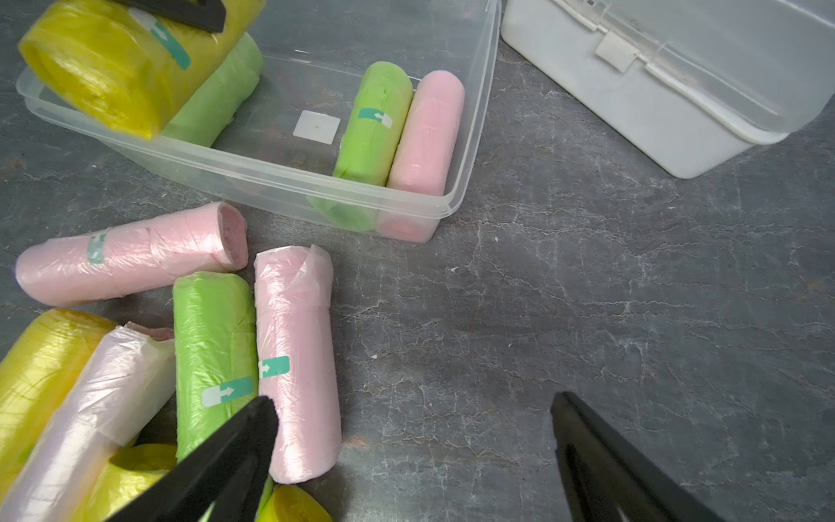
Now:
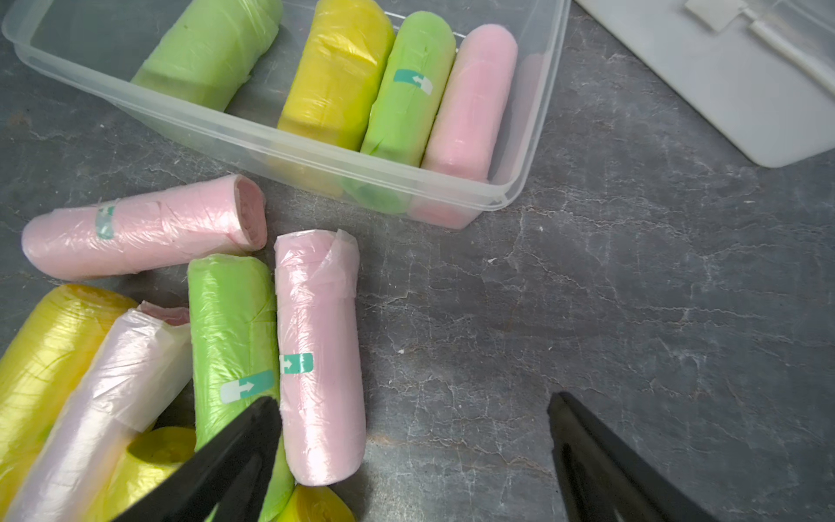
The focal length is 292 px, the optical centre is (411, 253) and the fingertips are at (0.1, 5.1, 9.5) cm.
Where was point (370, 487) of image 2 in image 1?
[348, 489]
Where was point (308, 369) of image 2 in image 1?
[284, 371]
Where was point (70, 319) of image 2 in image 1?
[59, 339]
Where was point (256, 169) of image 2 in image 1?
[238, 198]
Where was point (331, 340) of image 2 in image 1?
[306, 344]
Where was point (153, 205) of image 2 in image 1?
[143, 230]
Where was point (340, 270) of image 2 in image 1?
[314, 281]
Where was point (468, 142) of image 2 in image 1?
[423, 165]
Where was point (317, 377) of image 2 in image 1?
[292, 378]
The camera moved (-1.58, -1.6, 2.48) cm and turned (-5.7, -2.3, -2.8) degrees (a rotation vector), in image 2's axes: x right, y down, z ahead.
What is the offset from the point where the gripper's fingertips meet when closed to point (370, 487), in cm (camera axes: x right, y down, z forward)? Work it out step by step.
In image 1: (348, 489)
Lens distortion: small
With the camera's turn undone = (348, 489) rotated by (5.7, 2.3, 2.8) degrees = (354, 440)
Shift in y = 440 − 487 = -47 px
Pixels from centre = 440 − 253 = 187 px
Depth = (focal length × move down − pixels from centre × move ahead) ÷ shift = (292 × (-1.6) − 187 × 2.48) ÷ (-47) = (-467.2 − 463.76) ÷ (-47) = -930.96 ÷ (-47) = 19.8 cm
Right of the camera ≈ -2.7 cm
Down from the camera ≈ 14.8 cm
Offset = (right, down, depth) − fingertips = (-2.7, 14.8, 19.8) − (0.1, 5.1, 9.5) = (-2.8, 9.7, 10.3) cm
If I closed now, would that point be between the fingertips? no
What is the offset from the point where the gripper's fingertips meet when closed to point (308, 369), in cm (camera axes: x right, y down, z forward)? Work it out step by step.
In image 1: (284, 371)
Lens distortion: small
With the camera's turn undone = (284, 371) rotated by (5.7, 2.3, 2.8) degrees = (297, 331)
Shift in y = 331 − 369 = -38 px
Pixels from centre = 331 − 253 = 78 px
Depth = (focal length × move down − pixels from centre × move ahead) ÷ shift = (292 × (-1.6) − 78 × 2.48) ÷ (-38) = (-467.2 − 193.44) ÷ (-38) = -660.64 ÷ (-38) = 17.4 cm
Right of the camera ≈ -6.1 cm
Down from the camera ≈ 6.5 cm
Offset = (right, down, depth) − fingertips = (-6.1, 6.5, 17.4) − (0.1, 5.1, 9.5) = (-6.2, 1.4, 7.9) cm
If I closed now, would that point be between the fingertips? no
